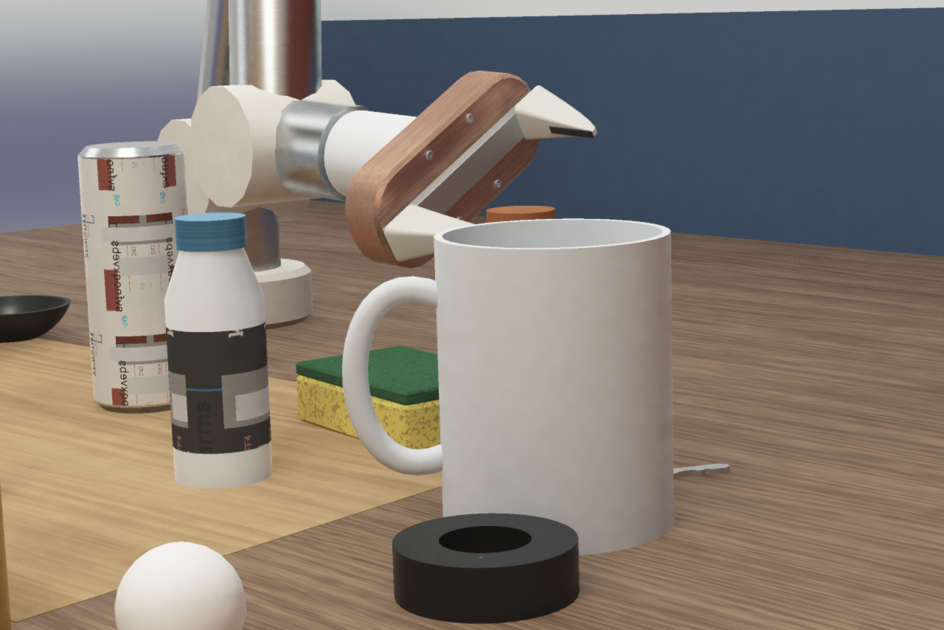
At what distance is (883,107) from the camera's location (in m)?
1.39

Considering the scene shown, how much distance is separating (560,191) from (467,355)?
997 mm

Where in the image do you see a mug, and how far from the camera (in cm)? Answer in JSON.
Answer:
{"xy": [542, 375], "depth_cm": 65.0}

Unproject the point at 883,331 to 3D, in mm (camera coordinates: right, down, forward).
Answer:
(246, 10, 1078)

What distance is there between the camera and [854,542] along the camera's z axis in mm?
667

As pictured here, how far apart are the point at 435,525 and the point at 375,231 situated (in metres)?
0.32

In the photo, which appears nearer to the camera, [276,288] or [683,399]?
[683,399]

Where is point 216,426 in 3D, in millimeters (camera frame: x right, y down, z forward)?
(-108, 47, 763)

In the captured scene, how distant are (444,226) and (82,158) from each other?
18.4cm

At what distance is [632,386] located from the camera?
65.9 cm

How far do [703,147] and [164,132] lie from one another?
54.0 cm

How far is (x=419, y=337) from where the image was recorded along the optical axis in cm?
110.4

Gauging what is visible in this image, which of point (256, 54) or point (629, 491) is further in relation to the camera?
point (256, 54)

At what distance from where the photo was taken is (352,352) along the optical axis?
2.242 feet

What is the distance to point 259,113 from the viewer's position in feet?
3.40

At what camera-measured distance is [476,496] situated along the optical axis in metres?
0.67

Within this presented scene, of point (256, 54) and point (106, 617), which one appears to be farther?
point (256, 54)

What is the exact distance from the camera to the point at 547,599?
597 mm
